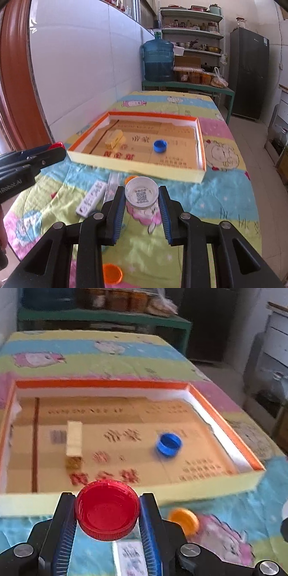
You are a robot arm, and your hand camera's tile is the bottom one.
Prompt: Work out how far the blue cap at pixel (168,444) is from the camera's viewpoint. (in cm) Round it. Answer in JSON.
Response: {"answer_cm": 34}

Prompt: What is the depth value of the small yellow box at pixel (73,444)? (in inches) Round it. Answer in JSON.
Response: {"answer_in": 11}

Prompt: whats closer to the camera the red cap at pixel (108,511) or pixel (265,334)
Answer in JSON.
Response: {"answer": "red cap at pixel (108,511)"}

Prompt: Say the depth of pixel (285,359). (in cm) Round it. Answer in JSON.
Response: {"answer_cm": 135}

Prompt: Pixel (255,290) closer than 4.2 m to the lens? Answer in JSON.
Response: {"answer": true}

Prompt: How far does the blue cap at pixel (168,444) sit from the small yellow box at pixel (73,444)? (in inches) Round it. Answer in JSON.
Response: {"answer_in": 5}

